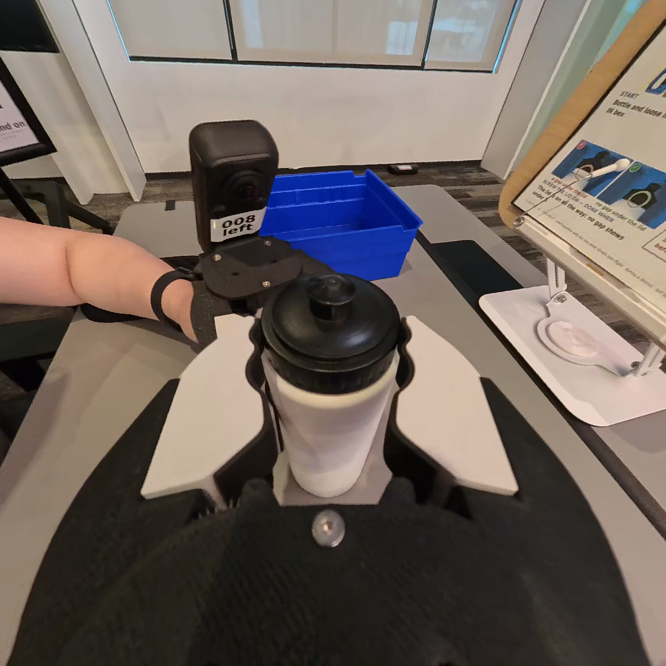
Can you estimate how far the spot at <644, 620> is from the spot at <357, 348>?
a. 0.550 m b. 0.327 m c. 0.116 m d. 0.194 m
b

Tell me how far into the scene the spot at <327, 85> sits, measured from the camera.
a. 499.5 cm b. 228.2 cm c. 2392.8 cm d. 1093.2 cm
b

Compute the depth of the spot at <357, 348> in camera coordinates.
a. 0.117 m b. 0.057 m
a

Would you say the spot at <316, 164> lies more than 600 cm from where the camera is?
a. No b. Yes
a

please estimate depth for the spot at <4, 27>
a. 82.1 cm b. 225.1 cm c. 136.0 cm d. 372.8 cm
a

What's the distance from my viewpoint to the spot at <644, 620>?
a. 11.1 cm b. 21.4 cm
b

